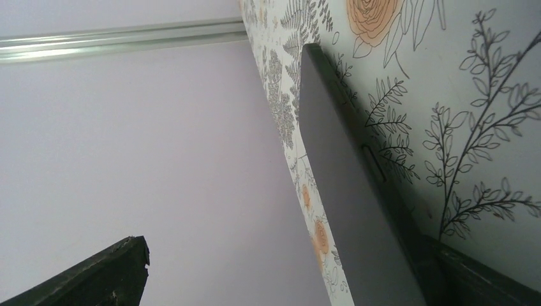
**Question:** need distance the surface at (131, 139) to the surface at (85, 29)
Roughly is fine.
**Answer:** The surface at (131, 139) and the surface at (85, 29) sit about 24 cm from each other.

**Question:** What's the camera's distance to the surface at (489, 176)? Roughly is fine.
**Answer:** The depth of the surface at (489, 176) is 7 cm.

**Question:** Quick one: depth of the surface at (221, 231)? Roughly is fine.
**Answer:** Seen from the camera, the surface at (221, 231) lies at a depth of 31 cm.

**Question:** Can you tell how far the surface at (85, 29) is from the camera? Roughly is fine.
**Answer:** The depth of the surface at (85, 29) is 46 cm.

